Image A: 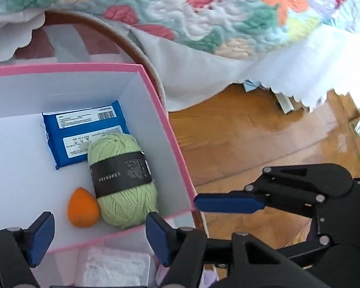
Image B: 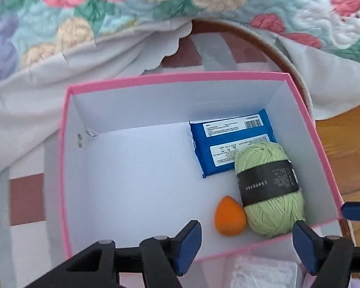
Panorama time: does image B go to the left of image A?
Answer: Yes
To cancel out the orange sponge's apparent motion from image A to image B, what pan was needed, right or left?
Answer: Right
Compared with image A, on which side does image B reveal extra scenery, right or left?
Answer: Left
